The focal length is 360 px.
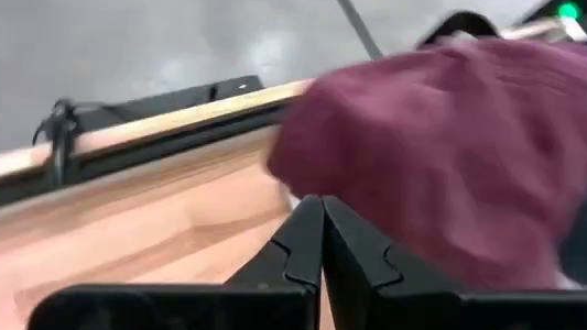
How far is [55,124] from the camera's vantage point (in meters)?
0.32

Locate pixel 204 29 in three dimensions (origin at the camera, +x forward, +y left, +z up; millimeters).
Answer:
(1545, 394, 600)

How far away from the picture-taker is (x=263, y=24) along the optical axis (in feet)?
5.56

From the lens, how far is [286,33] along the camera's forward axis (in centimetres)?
172.7

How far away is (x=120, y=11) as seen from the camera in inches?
55.86

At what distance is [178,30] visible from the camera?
1.49 meters

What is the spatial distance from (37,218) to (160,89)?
1.14 m

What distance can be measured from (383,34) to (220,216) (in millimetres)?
1809

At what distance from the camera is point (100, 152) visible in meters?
0.34

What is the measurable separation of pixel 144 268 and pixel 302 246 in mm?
289

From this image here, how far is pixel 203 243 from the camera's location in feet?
1.13

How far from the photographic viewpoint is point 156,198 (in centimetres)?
34.6

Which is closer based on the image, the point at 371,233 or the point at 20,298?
the point at 371,233

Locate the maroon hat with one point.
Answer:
[449,143]

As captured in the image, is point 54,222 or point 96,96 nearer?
point 54,222

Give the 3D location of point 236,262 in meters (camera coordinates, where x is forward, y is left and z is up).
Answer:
(0.349, 0.056, -0.095)

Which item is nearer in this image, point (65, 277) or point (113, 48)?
point (65, 277)

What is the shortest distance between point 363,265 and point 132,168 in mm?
331
